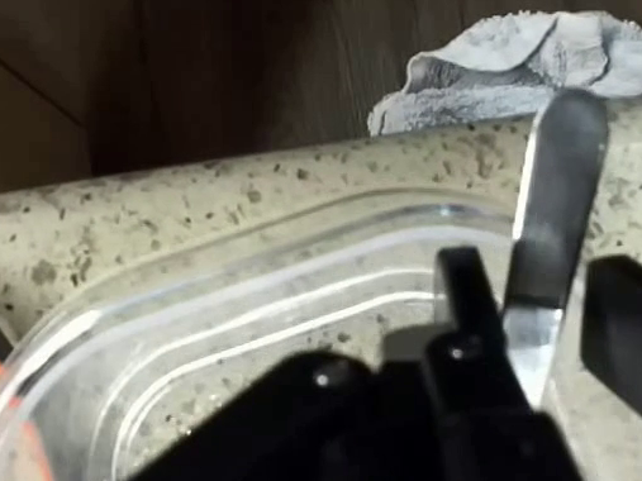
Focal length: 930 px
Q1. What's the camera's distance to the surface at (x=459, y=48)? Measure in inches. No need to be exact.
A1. 14

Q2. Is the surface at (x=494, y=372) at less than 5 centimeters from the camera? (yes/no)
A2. no

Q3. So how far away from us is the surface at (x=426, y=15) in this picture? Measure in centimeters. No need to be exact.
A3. 110

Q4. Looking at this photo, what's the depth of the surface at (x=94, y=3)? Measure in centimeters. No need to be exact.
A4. 108

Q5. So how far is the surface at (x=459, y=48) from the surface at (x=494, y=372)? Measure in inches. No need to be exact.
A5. 10

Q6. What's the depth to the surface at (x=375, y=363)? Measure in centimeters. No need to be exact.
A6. 22

